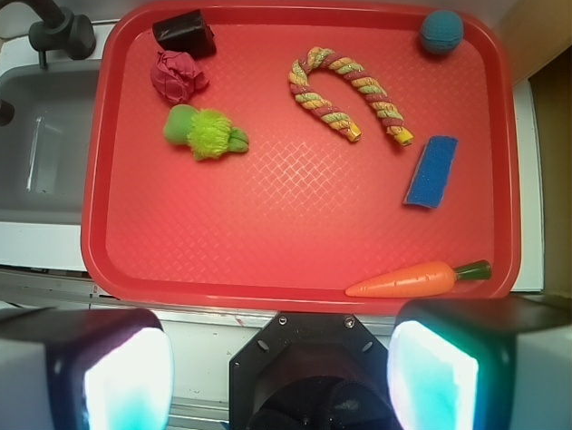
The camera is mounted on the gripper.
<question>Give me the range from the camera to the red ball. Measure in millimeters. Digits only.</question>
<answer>268</answer>
